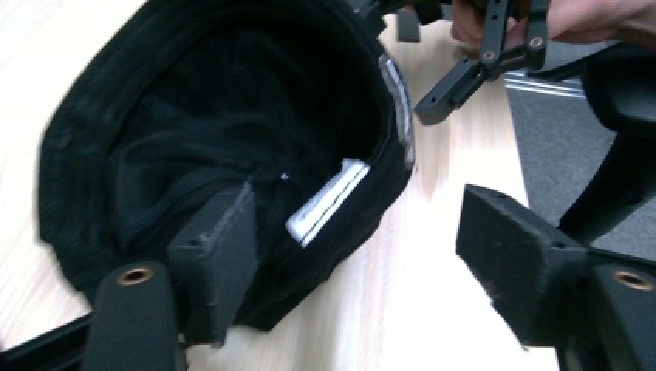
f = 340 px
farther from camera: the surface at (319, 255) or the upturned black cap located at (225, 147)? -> It's the upturned black cap located at (225, 147).
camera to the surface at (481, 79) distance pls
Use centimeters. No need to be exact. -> Somewhere near 19 centimeters.
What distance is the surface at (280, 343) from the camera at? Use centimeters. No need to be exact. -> It's roughly 18 centimeters from the lens.
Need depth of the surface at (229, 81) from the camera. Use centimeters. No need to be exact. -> It's roughly 21 centimeters from the lens.
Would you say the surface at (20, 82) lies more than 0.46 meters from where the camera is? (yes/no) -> No.
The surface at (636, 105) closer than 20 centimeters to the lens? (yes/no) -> No.
